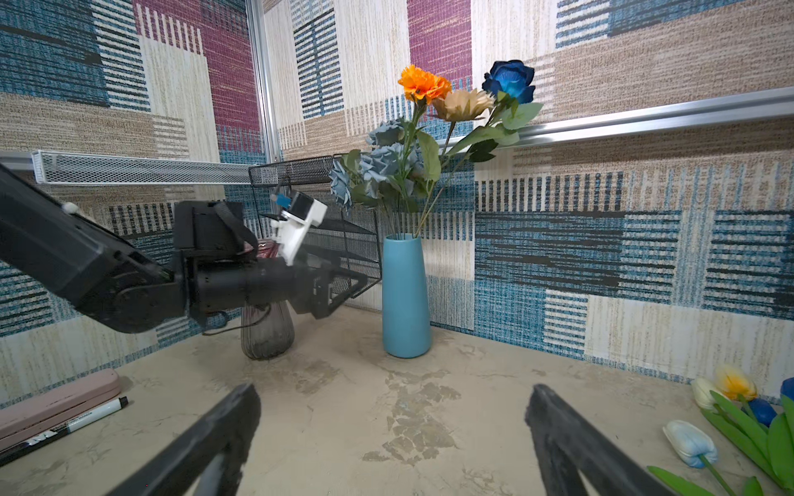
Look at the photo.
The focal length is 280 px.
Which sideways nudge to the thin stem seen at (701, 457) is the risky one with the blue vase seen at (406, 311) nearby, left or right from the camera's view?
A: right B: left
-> B
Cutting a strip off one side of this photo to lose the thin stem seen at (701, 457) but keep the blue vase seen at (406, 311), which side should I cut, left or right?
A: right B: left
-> A
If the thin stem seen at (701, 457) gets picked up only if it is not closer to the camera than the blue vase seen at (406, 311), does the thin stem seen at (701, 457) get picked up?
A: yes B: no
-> B
